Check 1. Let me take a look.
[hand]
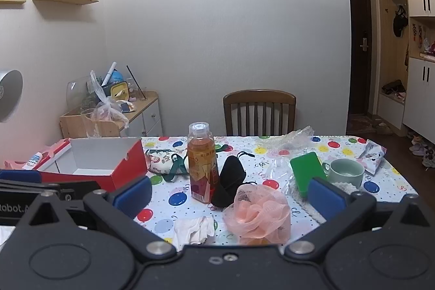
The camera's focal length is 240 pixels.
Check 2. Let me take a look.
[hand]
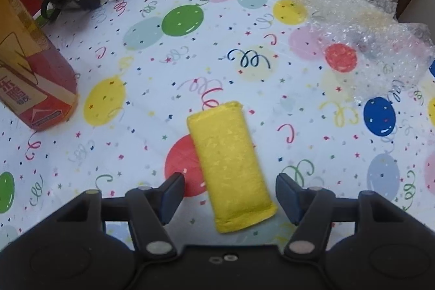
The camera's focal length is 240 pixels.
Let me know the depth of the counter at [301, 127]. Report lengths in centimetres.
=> 18.9
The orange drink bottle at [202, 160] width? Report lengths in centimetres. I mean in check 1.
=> 6.8
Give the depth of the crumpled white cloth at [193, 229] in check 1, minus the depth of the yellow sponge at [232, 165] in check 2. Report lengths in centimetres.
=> 26.4
